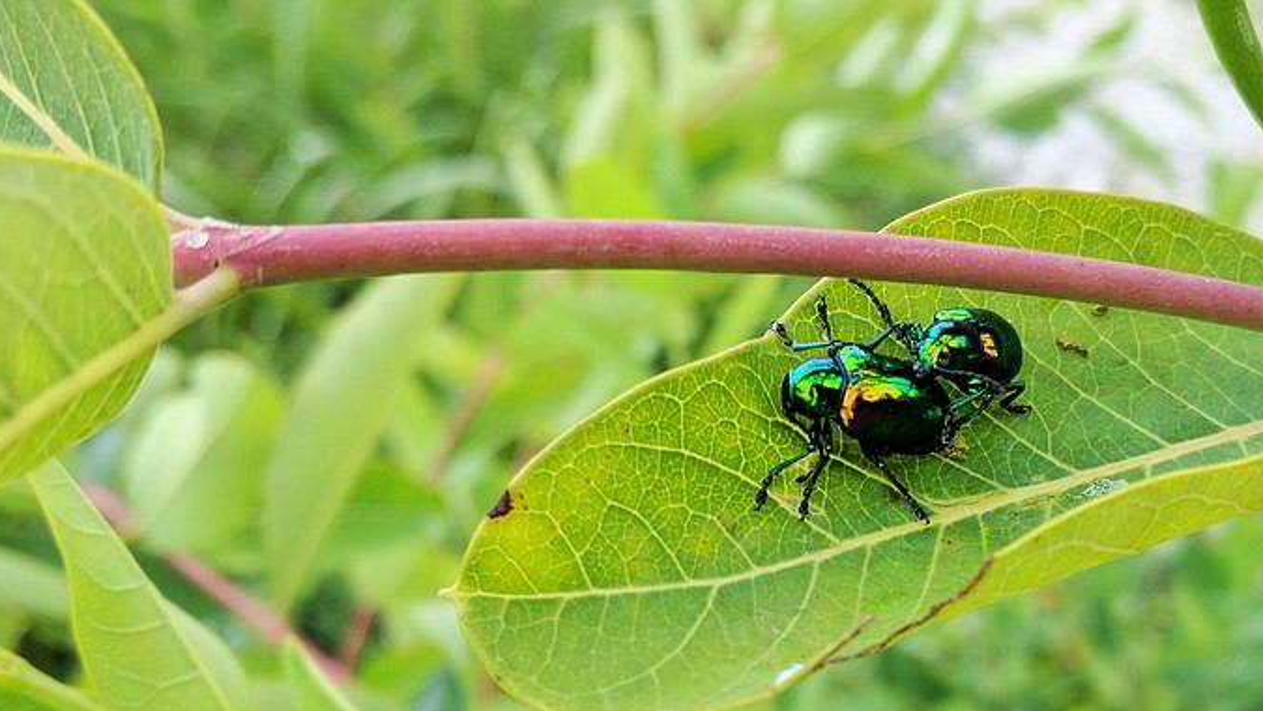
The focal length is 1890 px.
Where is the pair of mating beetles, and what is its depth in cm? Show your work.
Position in the image: (897, 390)
Endpoints: (760, 481), (1018, 343)
Apparent size = sqrt((1018 - 760)^2 + (481 - 343)^2) = 293 px
Actual size: about 1.6 cm
Depth = focal length * actual size / apparent size = 1890 * 1.6 / 293 = 10.3 cm
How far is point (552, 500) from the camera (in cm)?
8.9
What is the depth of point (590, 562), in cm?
9.0
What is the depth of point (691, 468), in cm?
9.1
